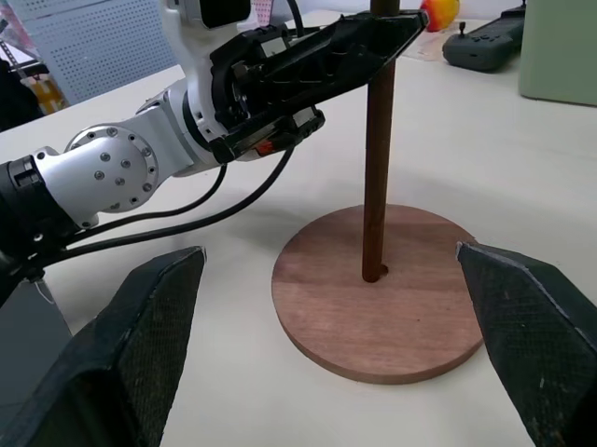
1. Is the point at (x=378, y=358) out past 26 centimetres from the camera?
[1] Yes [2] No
[2]
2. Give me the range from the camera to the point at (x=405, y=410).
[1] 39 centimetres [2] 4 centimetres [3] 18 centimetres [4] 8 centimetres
[3]
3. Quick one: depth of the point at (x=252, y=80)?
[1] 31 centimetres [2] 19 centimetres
[2]
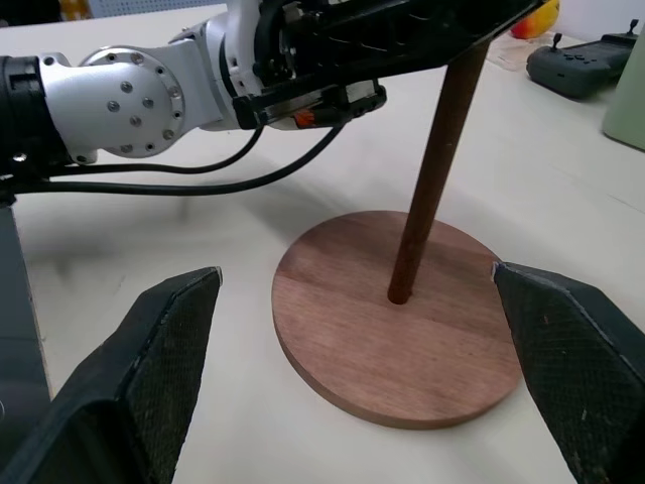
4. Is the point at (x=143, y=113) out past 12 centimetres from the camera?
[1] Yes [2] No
[1]
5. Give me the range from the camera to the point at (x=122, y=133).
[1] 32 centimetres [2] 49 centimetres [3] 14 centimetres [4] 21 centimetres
[4]
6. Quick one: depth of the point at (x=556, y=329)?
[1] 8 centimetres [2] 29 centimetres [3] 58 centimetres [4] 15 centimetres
[1]
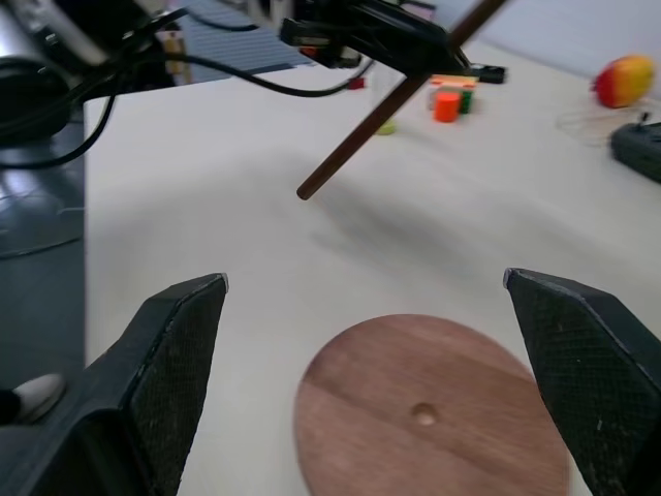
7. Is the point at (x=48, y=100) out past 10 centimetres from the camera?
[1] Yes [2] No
[1]
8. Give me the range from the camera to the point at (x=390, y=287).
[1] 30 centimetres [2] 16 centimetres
[1]
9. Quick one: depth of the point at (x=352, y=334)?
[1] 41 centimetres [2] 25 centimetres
[2]
